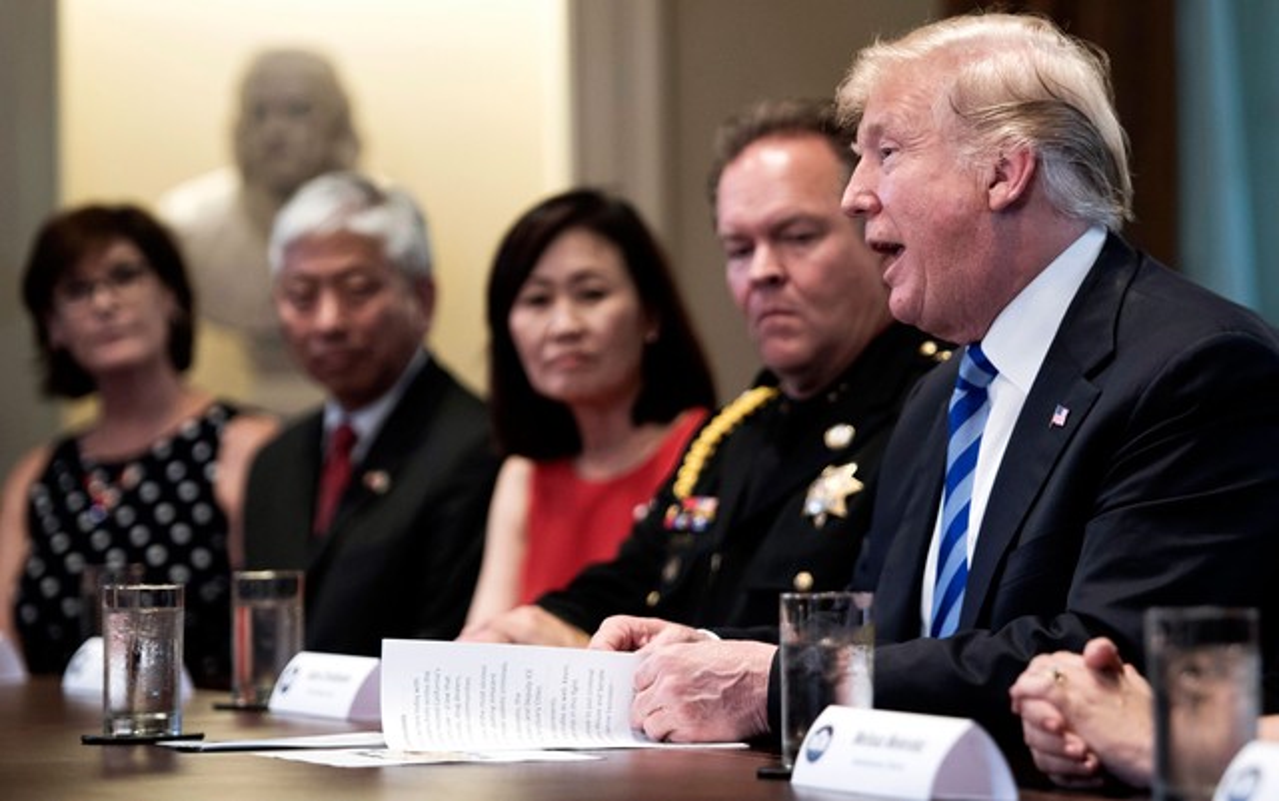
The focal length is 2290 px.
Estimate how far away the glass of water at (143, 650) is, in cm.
285.7
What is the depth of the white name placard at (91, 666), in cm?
394.3
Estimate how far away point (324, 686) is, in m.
3.222
